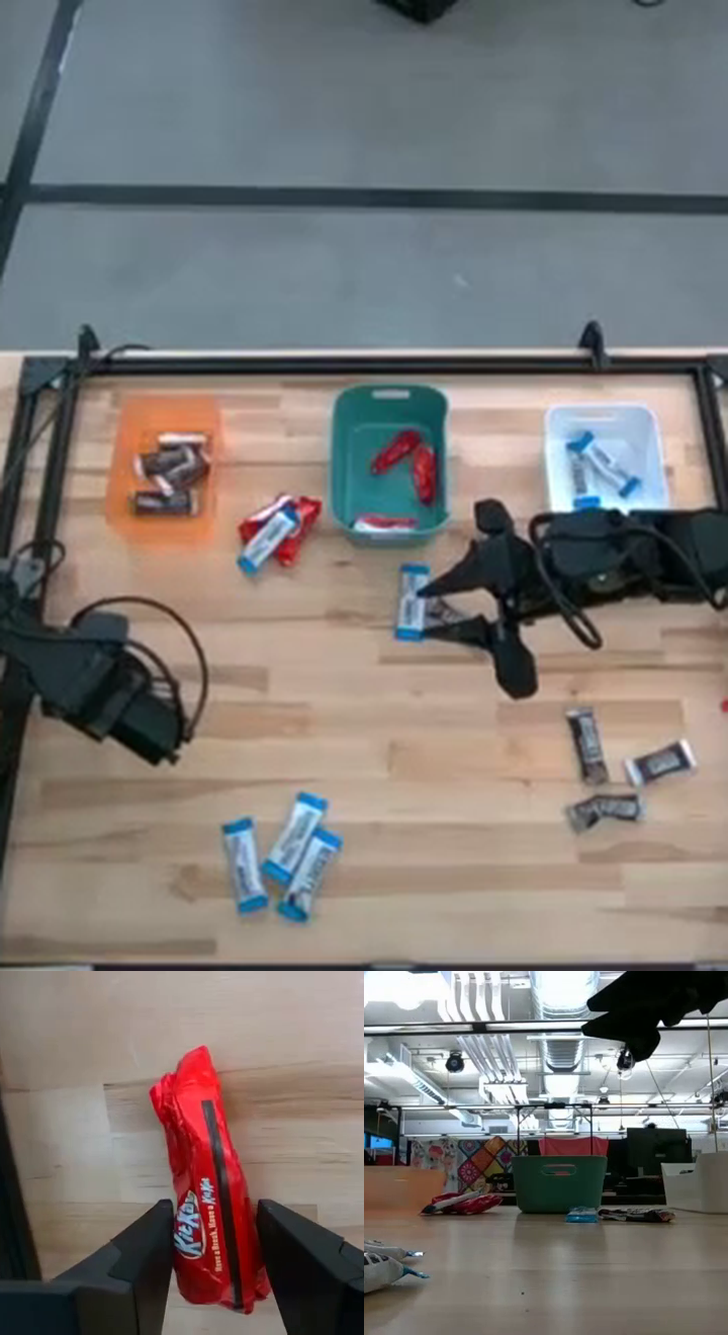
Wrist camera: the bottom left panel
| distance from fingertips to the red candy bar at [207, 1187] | 2.5 centimetres. |
